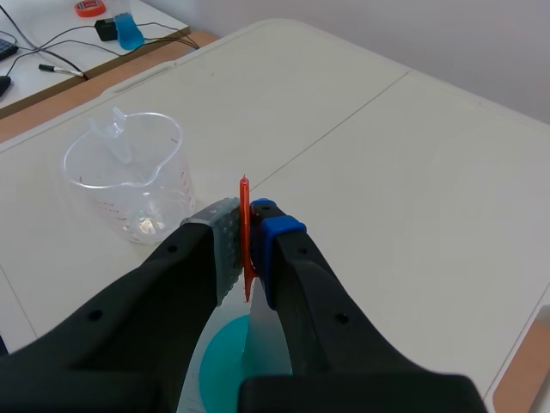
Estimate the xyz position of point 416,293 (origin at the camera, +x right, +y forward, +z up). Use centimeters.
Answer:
(11.5, 28.1, -7.5)

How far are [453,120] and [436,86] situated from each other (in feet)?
0.229

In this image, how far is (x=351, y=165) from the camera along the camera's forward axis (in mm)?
367

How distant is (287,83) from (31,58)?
874mm

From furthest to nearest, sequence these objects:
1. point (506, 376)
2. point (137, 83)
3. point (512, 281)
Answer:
point (137, 83), point (512, 281), point (506, 376)

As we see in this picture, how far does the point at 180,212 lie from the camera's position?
30.7cm

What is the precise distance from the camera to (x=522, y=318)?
26.8 cm

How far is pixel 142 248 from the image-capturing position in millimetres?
313

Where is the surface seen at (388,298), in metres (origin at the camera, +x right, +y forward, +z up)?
(0.091, 0.279, -0.078)

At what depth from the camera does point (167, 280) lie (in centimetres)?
7.9

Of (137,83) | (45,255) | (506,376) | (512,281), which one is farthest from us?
(137,83)

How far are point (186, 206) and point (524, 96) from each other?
1.776 ft

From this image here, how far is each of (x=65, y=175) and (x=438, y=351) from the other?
0.314 meters

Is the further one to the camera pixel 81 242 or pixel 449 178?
pixel 449 178

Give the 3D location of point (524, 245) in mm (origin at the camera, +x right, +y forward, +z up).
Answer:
(226, 306, -38)

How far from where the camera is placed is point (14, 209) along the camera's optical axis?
342 millimetres

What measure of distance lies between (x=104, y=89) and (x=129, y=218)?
718 millimetres

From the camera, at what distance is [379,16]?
610 mm

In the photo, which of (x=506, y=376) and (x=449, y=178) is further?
(x=449, y=178)

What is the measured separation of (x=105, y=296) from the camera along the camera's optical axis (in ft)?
0.228

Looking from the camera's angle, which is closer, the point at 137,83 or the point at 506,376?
the point at 506,376

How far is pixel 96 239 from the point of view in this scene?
320 millimetres
